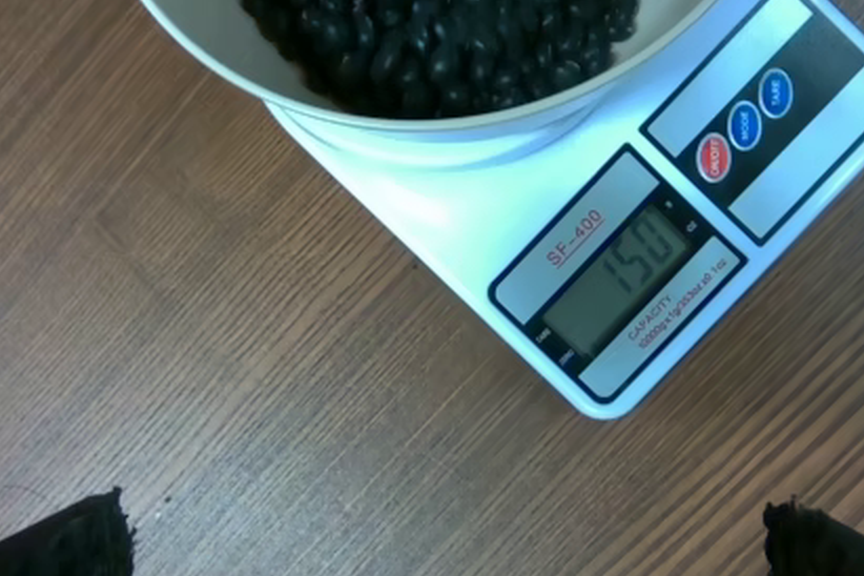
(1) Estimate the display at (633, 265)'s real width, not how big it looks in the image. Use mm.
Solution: 22
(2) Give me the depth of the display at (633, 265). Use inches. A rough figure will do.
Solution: 9
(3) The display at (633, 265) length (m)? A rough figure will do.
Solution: 0.05
